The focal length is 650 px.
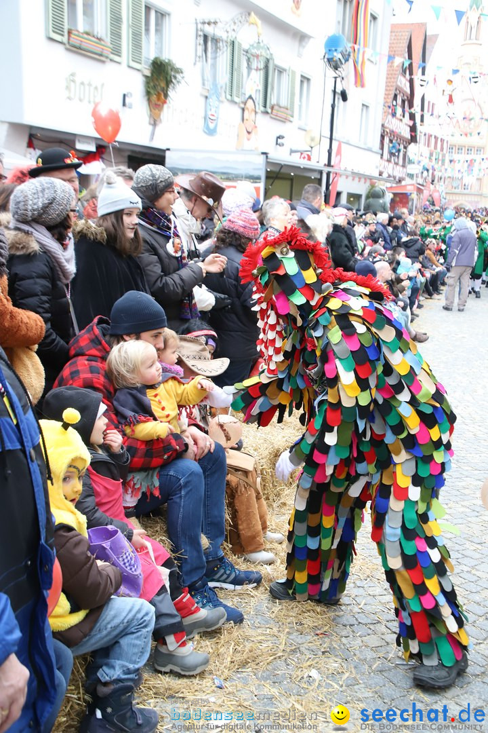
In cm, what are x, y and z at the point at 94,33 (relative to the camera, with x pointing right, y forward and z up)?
(-238, 1036, 529)

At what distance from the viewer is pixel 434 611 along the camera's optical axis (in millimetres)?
2568

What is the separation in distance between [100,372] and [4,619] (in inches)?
65.0

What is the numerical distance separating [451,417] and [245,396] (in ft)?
2.97

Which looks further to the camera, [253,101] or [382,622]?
[253,101]

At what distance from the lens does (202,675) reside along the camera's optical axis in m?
2.57

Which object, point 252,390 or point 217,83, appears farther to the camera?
point 217,83

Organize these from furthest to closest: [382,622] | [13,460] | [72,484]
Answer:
[382,622]
[72,484]
[13,460]

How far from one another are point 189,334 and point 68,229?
1.11m

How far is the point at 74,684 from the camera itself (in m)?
2.13

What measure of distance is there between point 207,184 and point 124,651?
3577 millimetres

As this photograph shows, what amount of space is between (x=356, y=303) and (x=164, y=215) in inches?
69.5

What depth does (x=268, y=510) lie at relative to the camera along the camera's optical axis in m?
4.15

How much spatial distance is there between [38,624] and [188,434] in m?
1.60

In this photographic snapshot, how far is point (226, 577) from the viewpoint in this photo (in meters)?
3.21

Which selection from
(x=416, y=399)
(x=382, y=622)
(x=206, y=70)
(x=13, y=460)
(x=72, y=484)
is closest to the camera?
(x=13, y=460)

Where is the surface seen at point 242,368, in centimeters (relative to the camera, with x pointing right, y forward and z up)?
(-1, 462, -2)

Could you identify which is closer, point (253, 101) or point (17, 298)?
point (17, 298)

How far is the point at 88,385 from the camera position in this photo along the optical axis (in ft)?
9.02

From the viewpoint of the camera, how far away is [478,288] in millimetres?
15867

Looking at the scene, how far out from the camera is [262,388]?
9.79 feet

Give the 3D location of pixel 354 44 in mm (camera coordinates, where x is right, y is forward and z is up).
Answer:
(3430, 20156, 9954)

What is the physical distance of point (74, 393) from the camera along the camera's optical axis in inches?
97.3
